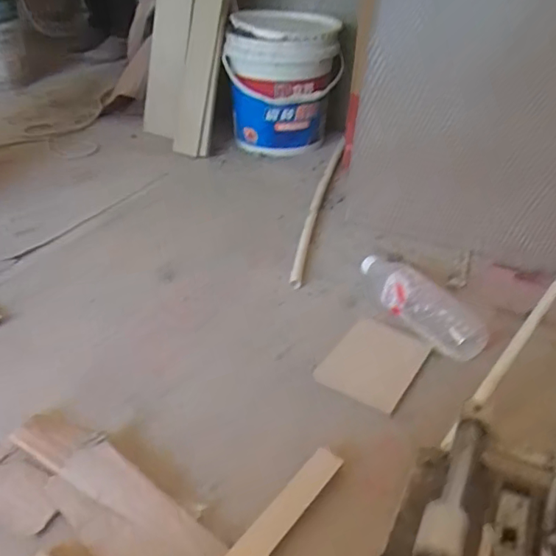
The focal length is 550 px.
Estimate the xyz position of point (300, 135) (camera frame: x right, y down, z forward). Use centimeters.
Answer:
(5.2, -33.9, 130.9)

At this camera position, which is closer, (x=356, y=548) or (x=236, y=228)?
(x=356, y=548)

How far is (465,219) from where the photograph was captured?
0.953 metres

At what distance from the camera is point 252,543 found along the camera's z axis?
52.5cm

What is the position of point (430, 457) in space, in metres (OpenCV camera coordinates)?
(0.159, 0.187, 0.577)

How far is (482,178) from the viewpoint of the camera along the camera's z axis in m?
0.932

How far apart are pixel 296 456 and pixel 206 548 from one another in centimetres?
13.5

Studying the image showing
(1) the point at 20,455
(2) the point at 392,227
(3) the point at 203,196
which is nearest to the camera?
(1) the point at 20,455

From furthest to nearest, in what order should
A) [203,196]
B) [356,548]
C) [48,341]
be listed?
[203,196] > [48,341] > [356,548]

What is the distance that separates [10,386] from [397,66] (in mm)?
763

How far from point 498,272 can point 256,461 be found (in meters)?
0.547

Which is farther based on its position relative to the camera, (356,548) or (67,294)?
(67,294)

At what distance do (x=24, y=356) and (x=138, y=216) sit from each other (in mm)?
383

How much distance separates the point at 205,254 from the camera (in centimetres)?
95.9

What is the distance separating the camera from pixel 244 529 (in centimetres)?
53.7

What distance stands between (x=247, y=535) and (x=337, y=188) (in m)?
0.722

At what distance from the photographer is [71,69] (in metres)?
1.800

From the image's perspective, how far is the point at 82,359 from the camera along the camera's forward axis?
2.417ft

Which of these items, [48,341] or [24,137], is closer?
[48,341]

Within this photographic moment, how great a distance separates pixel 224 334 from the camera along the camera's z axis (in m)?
0.771

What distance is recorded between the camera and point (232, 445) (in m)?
0.626

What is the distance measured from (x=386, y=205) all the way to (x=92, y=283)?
1.735 ft

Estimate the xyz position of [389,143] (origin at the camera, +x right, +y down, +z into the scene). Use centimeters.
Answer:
(20.3, -24.5, 100.4)
